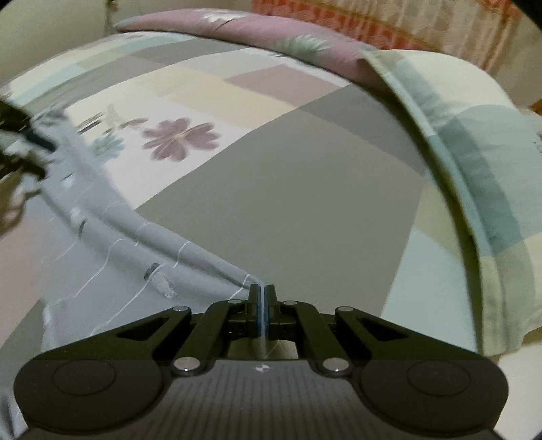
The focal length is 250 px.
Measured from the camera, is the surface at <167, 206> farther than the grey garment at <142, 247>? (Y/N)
Y
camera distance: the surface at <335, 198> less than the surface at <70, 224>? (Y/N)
N
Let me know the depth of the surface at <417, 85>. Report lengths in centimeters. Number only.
36.6
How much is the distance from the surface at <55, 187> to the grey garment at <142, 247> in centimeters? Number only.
16.8
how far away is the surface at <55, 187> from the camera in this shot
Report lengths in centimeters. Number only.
21.8
